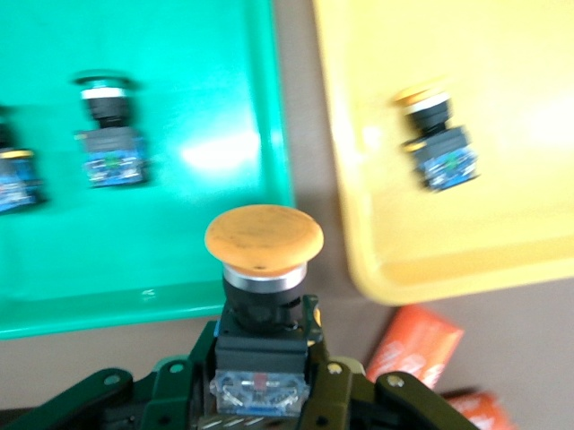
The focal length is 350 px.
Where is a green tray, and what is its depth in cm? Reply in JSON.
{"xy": [99, 257], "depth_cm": 27.4}
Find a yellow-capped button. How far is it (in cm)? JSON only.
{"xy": [264, 241], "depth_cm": 12.5}
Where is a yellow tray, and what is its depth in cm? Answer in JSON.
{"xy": [495, 232], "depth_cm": 28.7}
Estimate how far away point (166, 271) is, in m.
0.278
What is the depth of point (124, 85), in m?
0.245
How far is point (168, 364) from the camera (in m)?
0.120
